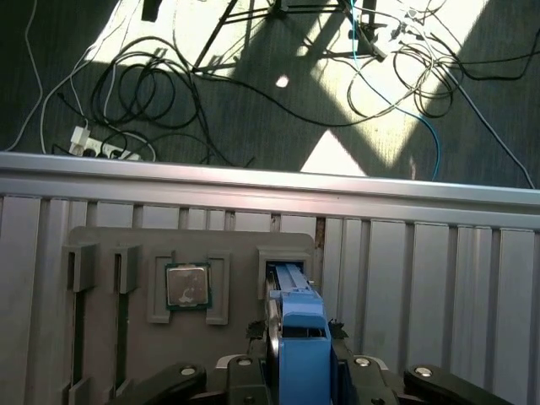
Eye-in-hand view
Q: How wide should I open the fingers to get around the processor chip? I need it in cm. Just the number.
A: 3.5
Q: From the camera, how far is the processor chip? I need it in cm. Just the number.
A: 26.8
Q: What is the distance between the camera and the blue-railed disk? I need it in cm. Just the number.
A: 13.2
Q: Let me know the depth of the grey holder tray. I need it in cm. Just the number.
A: 27.8
